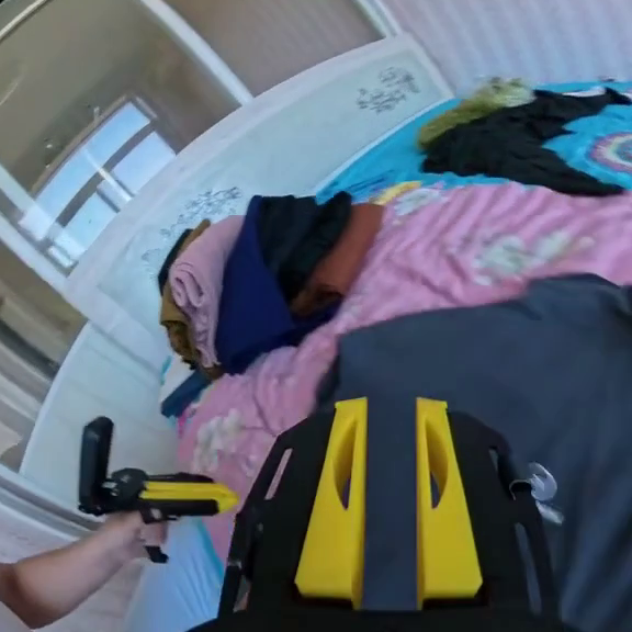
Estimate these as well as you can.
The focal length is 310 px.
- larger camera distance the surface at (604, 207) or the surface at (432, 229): The surface at (432, 229)
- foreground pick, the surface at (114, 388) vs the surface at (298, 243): The surface at (298, 243)
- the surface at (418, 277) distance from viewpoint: 42.9 cm
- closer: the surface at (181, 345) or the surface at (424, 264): The surface at (424, 264)
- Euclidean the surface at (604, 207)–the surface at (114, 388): 148.2 cm
